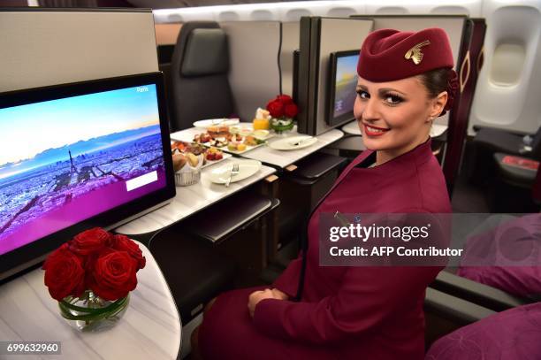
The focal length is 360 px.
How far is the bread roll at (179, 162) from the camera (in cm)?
150.3
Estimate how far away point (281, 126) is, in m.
2.26
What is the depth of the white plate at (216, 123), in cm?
257.0
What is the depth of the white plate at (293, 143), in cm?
206.6
